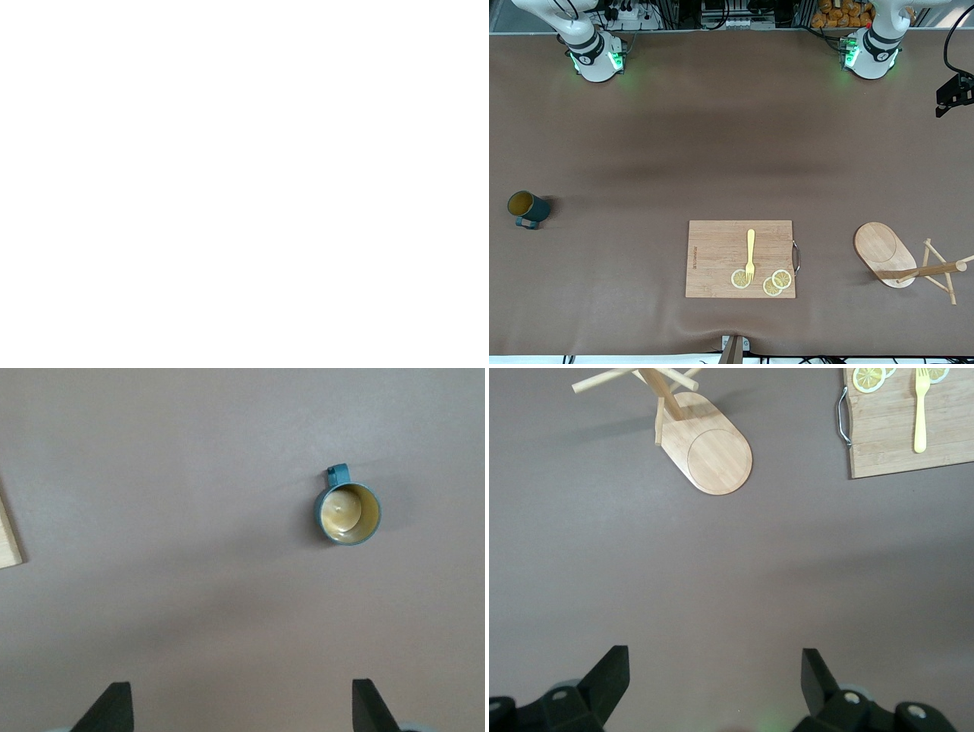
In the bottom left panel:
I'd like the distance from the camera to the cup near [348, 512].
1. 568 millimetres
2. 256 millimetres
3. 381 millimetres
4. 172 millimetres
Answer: 1.
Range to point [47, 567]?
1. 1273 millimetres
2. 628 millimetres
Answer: 2.
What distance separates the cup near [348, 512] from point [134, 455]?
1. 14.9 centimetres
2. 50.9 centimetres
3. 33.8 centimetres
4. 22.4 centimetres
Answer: 3.
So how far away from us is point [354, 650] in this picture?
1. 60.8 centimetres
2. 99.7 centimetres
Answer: 1.
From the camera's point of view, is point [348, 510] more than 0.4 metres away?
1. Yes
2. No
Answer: 1.
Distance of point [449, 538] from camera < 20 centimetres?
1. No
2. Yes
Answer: 1.
